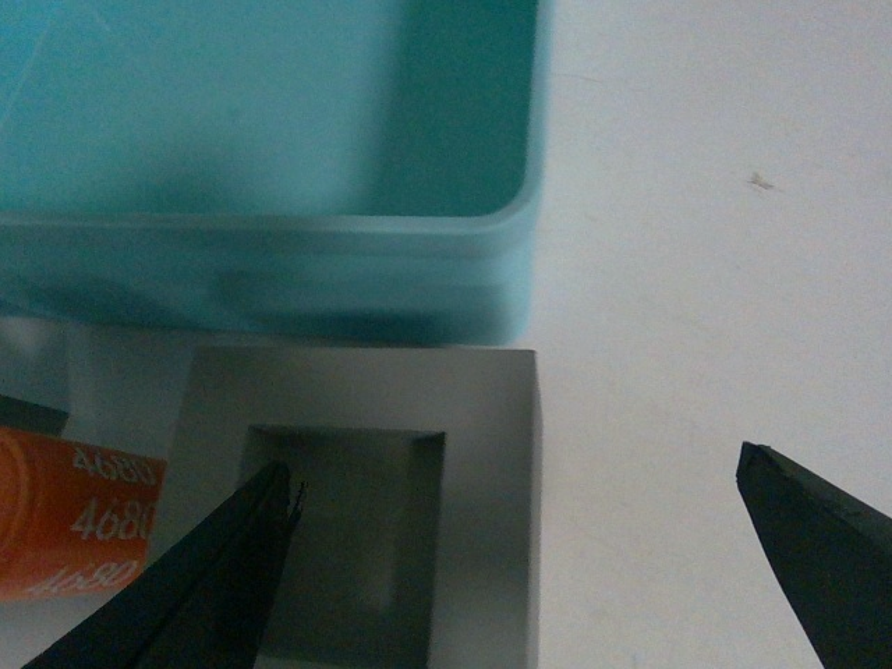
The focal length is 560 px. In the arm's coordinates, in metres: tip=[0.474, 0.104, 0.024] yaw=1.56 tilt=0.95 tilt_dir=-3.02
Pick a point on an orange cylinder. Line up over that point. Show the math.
Orange cylinder: pixel (75, 501)
Spot straight below the gripper: (503, 488)
Error right in the picture ≈ -0.119 m
Error up in the picture ≈ 0.000 m
Picture right, in the arm's axes = (cos(yaw), sin(yaw)) = (cos(1.56), sin(1.56)) = (0.011, 1.000)
Picture up, in the arm's axes = (-sin(yaw), cos(yaw)) = (-1.000, 0.011)
Move = error right × picture right + error up × picture up = -0.119 × (0.011, 1.000) + 0.000 × (-1.000, 0.011) = (-0.001, -0.119) m
Goal = tip + move = (0.474, 0.104) + (-0.001, -0.119) = (0.473, -0.015) m
Length of the move = √((-0.001)² + (-0.119)²) = 0.119 m
Already lined up (within 0.02 m)? 0.119 ≥ 0.02, so no
